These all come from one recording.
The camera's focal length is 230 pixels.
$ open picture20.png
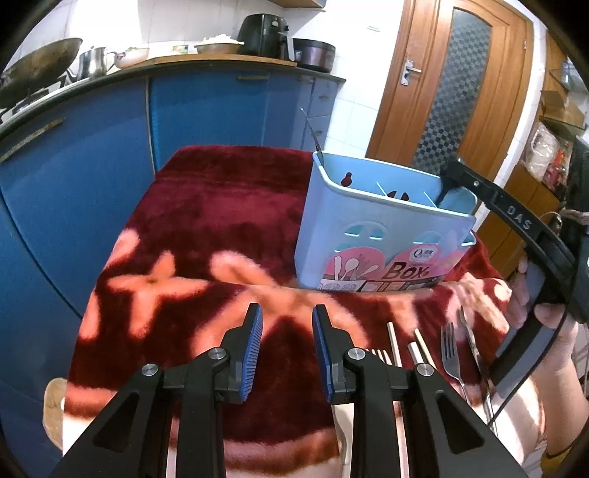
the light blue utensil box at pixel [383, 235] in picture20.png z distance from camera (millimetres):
158
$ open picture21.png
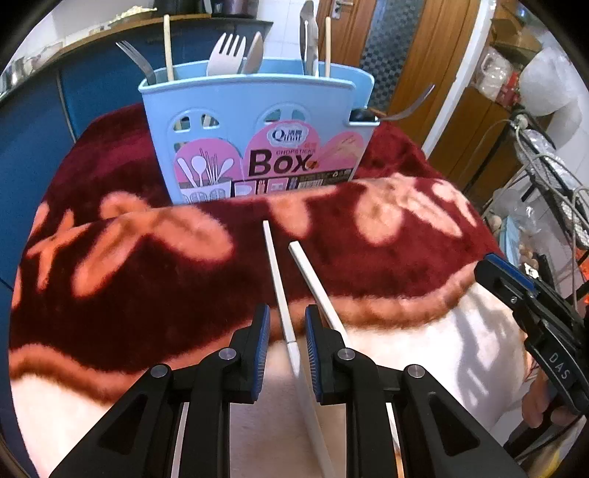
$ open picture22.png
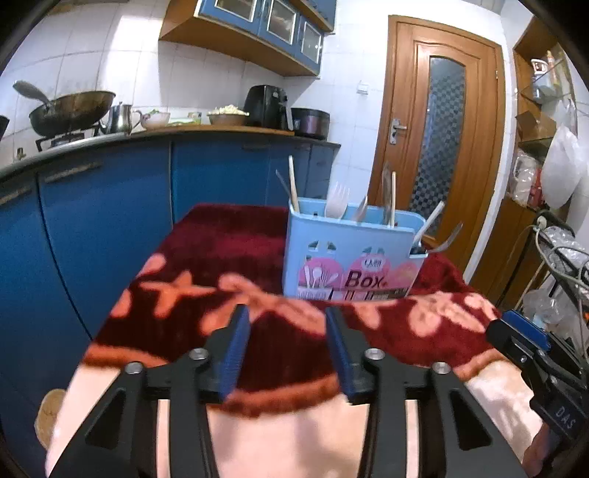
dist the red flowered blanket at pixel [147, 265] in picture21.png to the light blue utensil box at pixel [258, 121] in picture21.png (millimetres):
125
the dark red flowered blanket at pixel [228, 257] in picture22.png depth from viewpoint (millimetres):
339
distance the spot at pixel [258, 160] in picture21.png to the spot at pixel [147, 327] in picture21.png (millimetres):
142
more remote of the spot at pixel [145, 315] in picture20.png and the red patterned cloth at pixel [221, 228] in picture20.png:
red patterned cloth at pixel [221, 228] in picture20.png
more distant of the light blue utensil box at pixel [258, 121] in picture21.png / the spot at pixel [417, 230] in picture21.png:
spot at pixel [417, 230] in picture21.png
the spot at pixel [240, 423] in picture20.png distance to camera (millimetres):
116
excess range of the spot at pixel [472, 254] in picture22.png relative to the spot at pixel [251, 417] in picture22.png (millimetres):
1076
